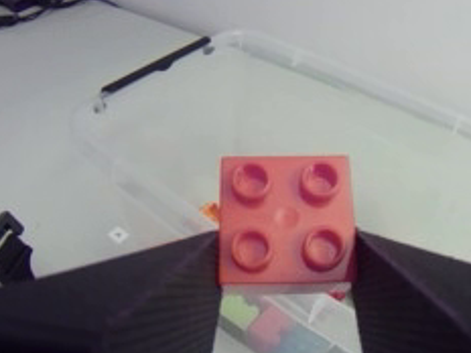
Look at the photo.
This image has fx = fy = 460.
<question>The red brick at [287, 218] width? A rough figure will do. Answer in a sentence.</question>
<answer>I'd put it at 3 centimeters.</answer>
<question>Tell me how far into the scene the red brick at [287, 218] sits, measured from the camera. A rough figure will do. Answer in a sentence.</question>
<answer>The red brick at [287, 218] sits about 10 centimeters away.</answer>
